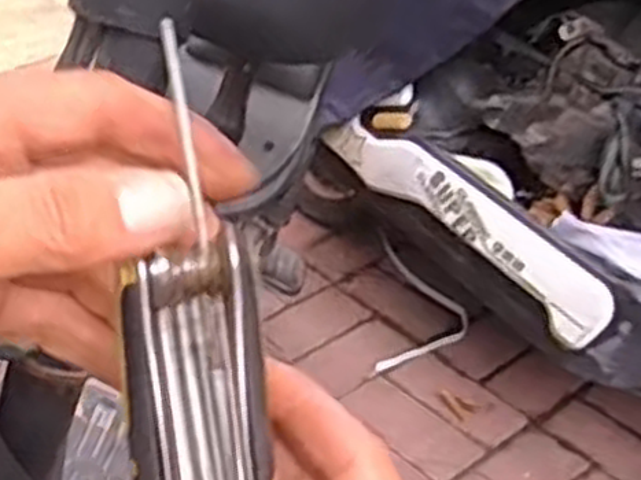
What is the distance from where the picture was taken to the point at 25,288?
0.906 ft

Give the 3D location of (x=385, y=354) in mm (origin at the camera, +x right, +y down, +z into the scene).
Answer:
(90, 172, 1433)

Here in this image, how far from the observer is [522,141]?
4.065 ft

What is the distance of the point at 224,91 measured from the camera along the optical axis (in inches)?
35.62

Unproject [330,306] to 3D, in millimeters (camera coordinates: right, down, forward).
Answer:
(10, 107, 1512)

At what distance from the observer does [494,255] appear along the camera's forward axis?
1.238 metres

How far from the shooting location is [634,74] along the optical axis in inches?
49.17

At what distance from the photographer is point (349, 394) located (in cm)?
135.0

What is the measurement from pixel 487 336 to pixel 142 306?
4.222 feet

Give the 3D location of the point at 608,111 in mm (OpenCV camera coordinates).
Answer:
(335, -147, 1237)

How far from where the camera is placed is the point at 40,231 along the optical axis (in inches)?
8.59

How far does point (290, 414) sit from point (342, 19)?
0.566 meters

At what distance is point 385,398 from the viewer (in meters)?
1.355

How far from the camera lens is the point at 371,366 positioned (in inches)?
55.45
